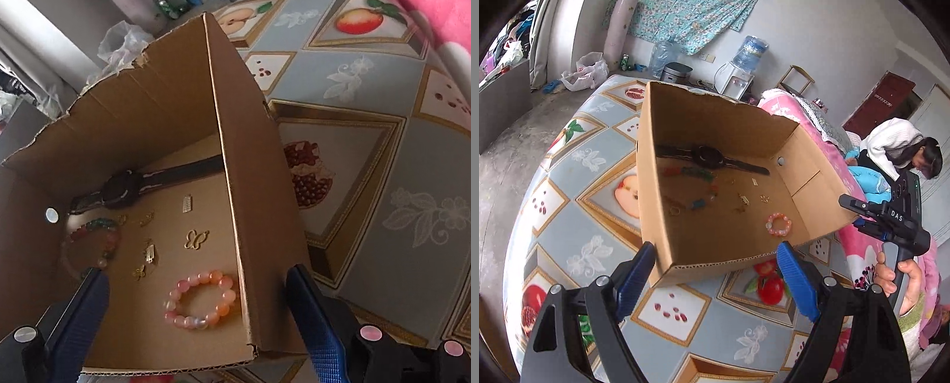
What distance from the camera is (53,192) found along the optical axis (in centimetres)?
33.8

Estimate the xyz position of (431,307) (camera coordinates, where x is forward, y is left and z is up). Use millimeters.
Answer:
(139, -113, -64)

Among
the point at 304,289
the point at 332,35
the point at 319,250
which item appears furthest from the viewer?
the point at 332,35

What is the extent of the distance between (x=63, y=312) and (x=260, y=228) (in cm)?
7.9

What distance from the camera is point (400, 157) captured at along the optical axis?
19.1cm

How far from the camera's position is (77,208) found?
0.347 metres

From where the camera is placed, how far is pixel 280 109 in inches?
10.68

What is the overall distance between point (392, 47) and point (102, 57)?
66.56 inches

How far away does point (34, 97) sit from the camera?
1562mm

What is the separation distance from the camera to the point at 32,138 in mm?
1318

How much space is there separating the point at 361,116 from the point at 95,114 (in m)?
0.230

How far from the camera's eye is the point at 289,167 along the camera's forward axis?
0.776 feet

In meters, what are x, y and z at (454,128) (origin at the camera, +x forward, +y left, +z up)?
(0.178, -0.160, 0.045)

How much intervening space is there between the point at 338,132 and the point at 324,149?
19mm

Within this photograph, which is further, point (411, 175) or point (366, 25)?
point (366, 25)

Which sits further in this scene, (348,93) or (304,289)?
(348,93)

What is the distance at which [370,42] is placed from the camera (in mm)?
254

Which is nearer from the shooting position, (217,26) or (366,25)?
(217,26)

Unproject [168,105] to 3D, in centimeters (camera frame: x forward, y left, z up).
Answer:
(25.9, 5.8, 7.5)

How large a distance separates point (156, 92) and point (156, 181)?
0.299 feet

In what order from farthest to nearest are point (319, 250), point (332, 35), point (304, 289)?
point (332, 35), point (319, 250), point (304, 289)

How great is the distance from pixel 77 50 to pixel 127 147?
5.238 feet

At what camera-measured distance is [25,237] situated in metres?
0.296
